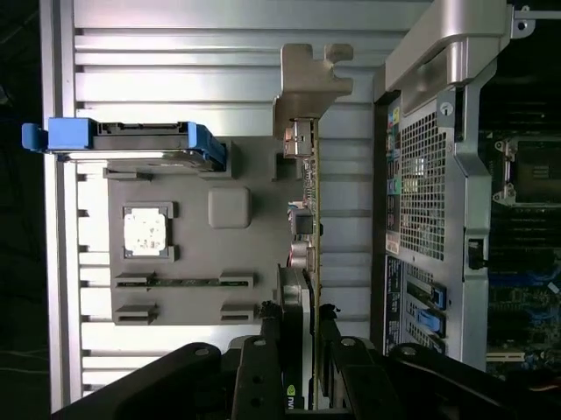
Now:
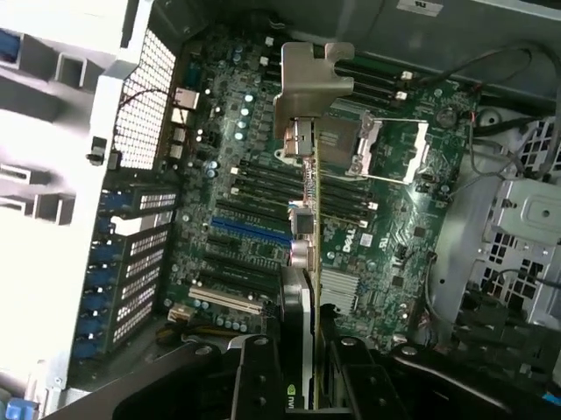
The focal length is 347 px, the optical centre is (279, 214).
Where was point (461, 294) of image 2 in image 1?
out of view
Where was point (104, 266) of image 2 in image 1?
hidden
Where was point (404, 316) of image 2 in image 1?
out of view
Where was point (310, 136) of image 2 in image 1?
moved
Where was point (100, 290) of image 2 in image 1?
hidden
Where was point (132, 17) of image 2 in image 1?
[462, 109]
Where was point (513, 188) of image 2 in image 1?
out of view
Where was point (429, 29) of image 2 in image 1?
out of view
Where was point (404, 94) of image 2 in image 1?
out of view
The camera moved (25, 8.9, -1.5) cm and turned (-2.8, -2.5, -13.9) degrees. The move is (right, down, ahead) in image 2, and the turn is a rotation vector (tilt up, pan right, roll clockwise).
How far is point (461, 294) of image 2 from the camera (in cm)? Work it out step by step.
Same point in image 1: out of view, so can't triangulate
Depth ~ 39.1 cm
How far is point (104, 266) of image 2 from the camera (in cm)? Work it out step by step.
Same point in image 1: hidden, so can't triangulate
Depth ~ 28.0 cm
